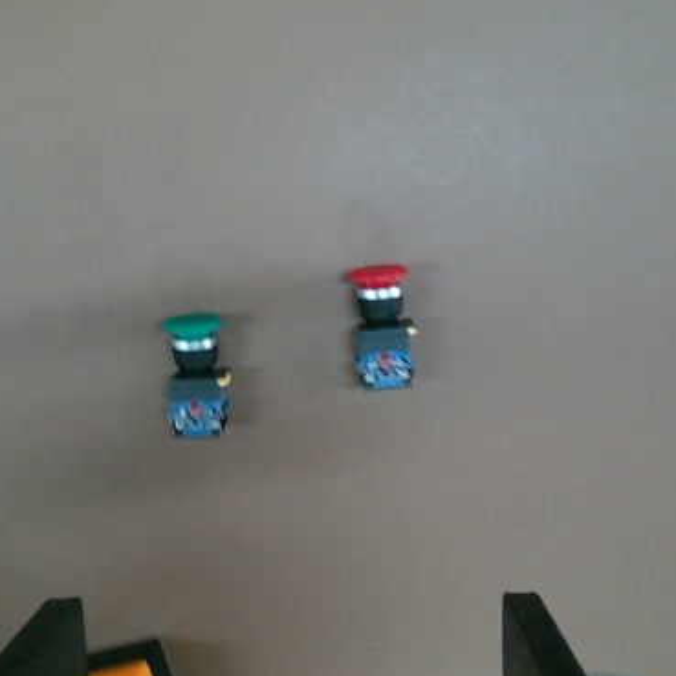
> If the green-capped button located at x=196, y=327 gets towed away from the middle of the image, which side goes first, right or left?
left
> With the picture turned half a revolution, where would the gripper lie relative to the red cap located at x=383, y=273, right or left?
right
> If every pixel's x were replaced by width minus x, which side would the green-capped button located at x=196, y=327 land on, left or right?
right
